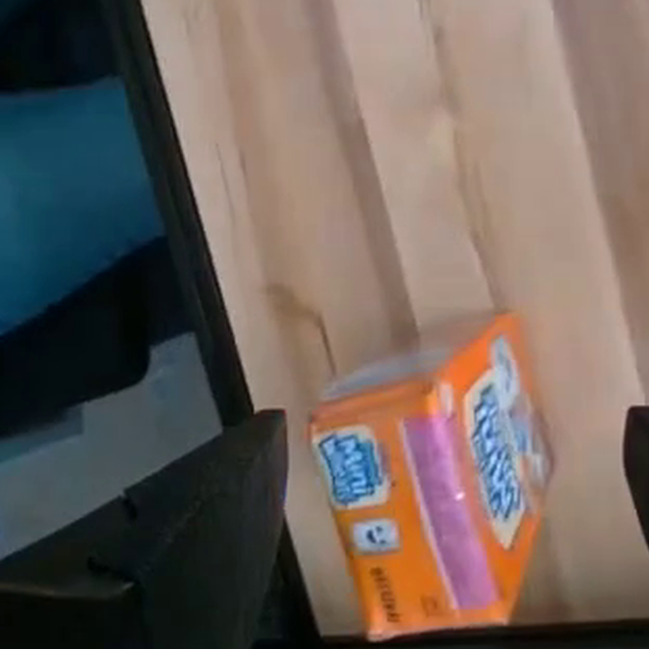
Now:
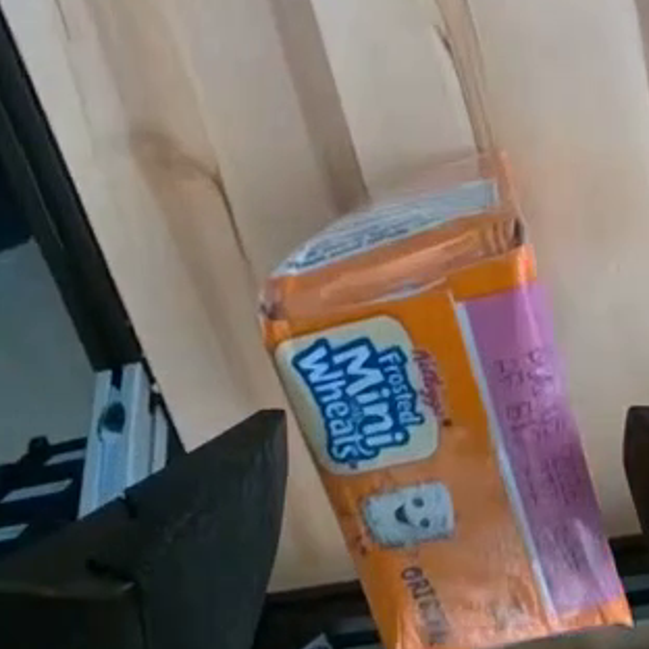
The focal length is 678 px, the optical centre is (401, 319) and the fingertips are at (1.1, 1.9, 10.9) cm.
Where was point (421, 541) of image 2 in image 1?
[381, 552]
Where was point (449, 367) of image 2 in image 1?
[394, 453]
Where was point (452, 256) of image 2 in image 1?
[402, 394]
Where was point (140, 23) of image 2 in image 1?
[279, 218]
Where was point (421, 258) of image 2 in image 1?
[386, 394]
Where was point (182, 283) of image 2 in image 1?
[290, 392]
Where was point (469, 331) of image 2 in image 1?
[404, 435]
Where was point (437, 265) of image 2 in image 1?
[393, 398]
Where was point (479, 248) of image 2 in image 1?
[415, 390]
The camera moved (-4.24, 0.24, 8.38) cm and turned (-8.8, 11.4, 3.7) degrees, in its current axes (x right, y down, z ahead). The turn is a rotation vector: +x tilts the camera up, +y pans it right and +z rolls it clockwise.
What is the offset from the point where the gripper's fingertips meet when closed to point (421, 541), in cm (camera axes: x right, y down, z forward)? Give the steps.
Match in image 1: (381, 552)
Lens distortion: small
With the camera's turn undone = (381, 552) rotated by (8.8, -11.4, -3.7) degrees = (259, 449)
Parallax in x = 259 - 421 = -162 px
Pixels from centre = 259 - 401 = -142 px
Depth = (focal length · move right - pixels from centre · move ahead) / parallax = (678 · (-4.24) - (-142) · 8.38) / (-162) = (-2874.72 - (-1189.96)) / (-162) = -1684.76 / (-162) = 10.4 cm
Right of the camera = (x - centre x) · depth / focal length = (421 - 401) · 10.4 / 678 = 0.3 cm
Down from the camera = (y - centre y) · depth / focal length = (541 - 319) · 10.4 / 678 = 3.4 cm
From the fingertips = (right, down, depth) - fingertips = (0.3, 3.4, 10.4) - (1.1, 1.9, 10.9) = (-0.8, 1.5, -0.5) cm
Between the fingers? maybe
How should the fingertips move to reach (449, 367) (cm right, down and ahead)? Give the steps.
Match in image 1: (394, 453)
Lens distortion: small
With the camera's turn undone = (394, 453) rotated by (8.8, -11.4, -3.7) degrees = (264, 353)
Parallax in x = 264 - 449 = -185 px
Pixels from centre = 264 - 401 = -137 px
Depth = (focal length · move right - pixels from centre · move ahead) / parallax = (678 · (-4.24) - (-137) · 8.38) / (-185) = (-2874.72 - (-1148.06)) / (-185) = -1726.66 / (-185) = 9.3 cm
Right of the camera = (x - centre x) · depth / focal length = (449 - 401) · 9.3 / 678 = 0.7 cm
Down from the camera = (y - centre y) · depth / focal length = (367 - 319) · 9.3 / 678 = 0.7 cm
From the fingertips = (right, down, depth) - fingertips = (0.7, 0.7, 9.3) - (1.1, 1.9, 10.9) = (-0.4, -1.2, -1.6) cm
Between the fingers? maybe
